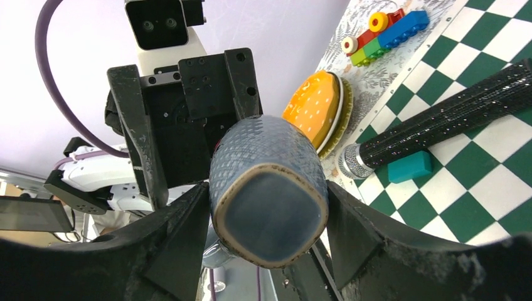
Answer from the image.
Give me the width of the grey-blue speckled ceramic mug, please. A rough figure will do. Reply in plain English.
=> About 0.05 m across.
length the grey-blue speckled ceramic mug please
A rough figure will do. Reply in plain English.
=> Estimated 0.08 m.
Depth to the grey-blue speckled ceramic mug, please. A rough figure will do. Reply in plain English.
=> Roughly 0.11 m.
